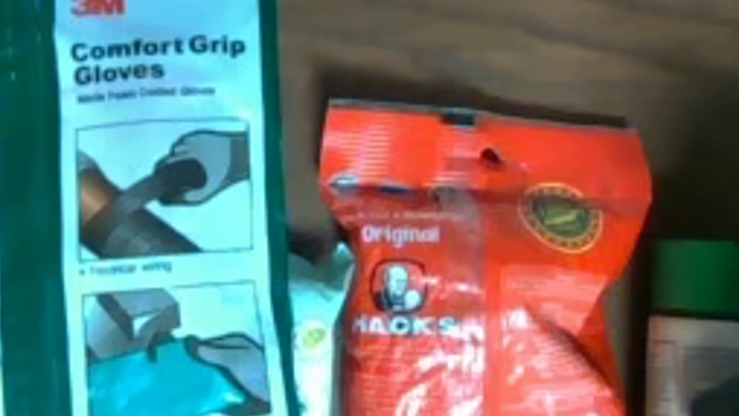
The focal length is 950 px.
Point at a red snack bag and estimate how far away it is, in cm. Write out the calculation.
Location: (487, 205)
Edge pixels: (345, 361), (613, 355)
Size in pixels = sqrt((613 - 345)**2 + (361 - 355)**2) = 268 px
Physical size ~ 8.8 cm
Depth = focal length * physical size / size in pixels = 950 * 8.8 / 268 = 31.2 cm
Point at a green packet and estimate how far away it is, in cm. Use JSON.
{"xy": [53, 1], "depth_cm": 28.1}
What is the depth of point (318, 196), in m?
0.316
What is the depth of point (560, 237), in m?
0.303
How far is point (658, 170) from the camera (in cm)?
34.8
